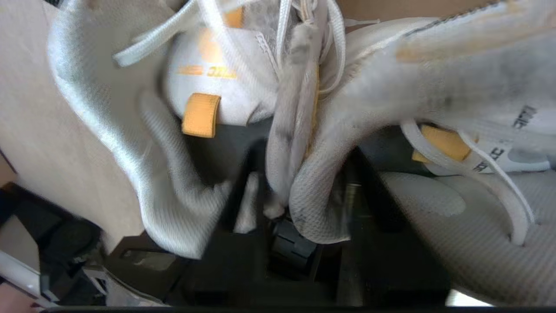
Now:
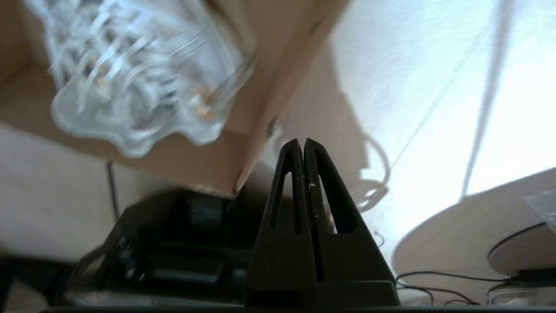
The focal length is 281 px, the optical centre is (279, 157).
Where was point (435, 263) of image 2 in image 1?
out of view
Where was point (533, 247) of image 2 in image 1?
out of view
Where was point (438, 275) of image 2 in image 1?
out of view
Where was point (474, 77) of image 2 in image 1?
out of view
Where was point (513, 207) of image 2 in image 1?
out of view
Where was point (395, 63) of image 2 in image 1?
out of view
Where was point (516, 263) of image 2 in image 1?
out of view
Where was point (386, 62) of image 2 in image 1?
out of view
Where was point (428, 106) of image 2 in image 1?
out of view
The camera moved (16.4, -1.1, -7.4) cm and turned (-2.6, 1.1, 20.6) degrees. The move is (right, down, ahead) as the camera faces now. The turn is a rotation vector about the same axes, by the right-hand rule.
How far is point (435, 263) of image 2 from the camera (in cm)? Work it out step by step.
Same point in image 1: out of view, so can't triangulate
Depth by eye ~ 71.7 cm
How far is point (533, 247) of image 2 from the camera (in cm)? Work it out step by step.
Same point in image 1: out of view, so can't triangulate
Depth by eye ~ 60.5 cm
